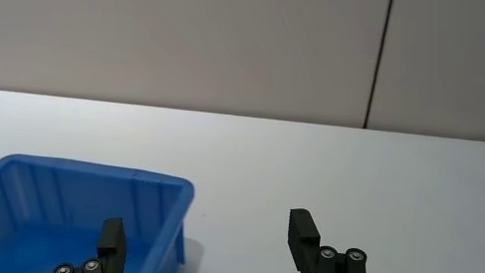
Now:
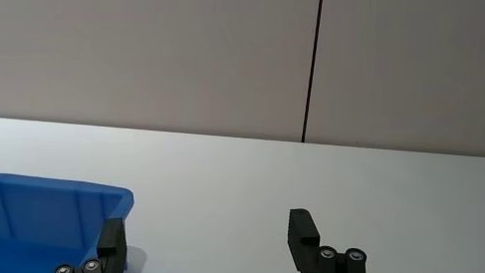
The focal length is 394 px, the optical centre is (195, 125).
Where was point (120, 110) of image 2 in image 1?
[169, 89]
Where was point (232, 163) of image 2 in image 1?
[290, 150]
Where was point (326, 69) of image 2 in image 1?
[397, 49]
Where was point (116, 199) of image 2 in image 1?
[175, 190]
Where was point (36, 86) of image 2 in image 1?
[84, 63]
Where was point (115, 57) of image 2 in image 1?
[165, 34]
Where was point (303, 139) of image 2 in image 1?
[365, 125]
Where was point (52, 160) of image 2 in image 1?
[101, 142]
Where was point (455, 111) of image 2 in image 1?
out of view
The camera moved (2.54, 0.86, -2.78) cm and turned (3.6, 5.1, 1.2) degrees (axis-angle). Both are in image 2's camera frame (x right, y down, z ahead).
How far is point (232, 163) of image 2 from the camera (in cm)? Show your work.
Same point in image 1: (290, 150)
Lens distortion: small
Without the rotation = (290, 150) rotated by (-3.6, -5.1, -1.2) degrees = (255, 173)
Disparity in x = 255 - 232 = 23 px
Pixels from centre = 255 - 195 = 60 px
Depth = (focal length · move right - pixels from centre · move ahead) / disparity = (394 · 2.54 - 60 · (-2.78)) / 23 = (1000.76 - (-166.8)) / 23 = 1167.56 / 23 = 50.8 cm
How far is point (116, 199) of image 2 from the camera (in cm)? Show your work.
Same point in image 1: (175, 190)
Lens distortion: small
Without the rotation = (175, 190) rotated by (-3.6, -5.1, -1.2) degrees = (141, 217)
Disparity in x = 141 - 116 = 25 px
Pixels from centre = 141 - 195 = -54 px
Depth = (focal length · move right - pixels from centre · move ahead) / disparity = (394 · 2.54 - (-54) · (-2.78)) / 25 = (1000.76 - 150.12) / 25 = 850.64 / 25 = 34.0 cm
